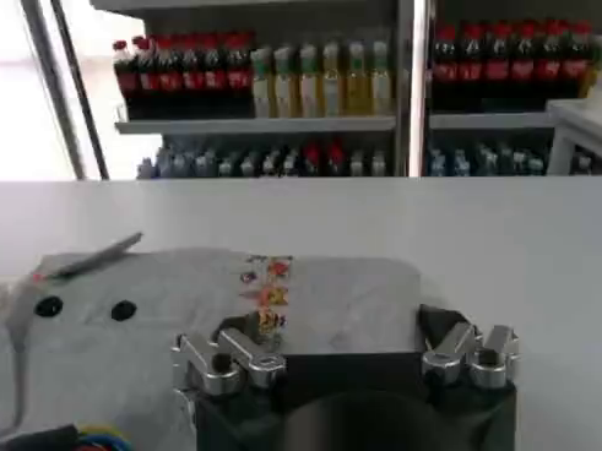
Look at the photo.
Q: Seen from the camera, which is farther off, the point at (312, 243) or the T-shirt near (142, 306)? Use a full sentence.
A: Between the point at (312, 243) and the T-shirt near (142, 306), the one lying at greater depth is the point at (312, 243).
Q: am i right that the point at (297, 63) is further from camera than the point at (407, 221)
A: Yes.
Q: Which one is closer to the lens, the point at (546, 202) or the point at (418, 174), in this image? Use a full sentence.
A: Weighing the point at (546, 202) against the point at (418, 174) for camera distance, the nearer is the point at (546, 202).
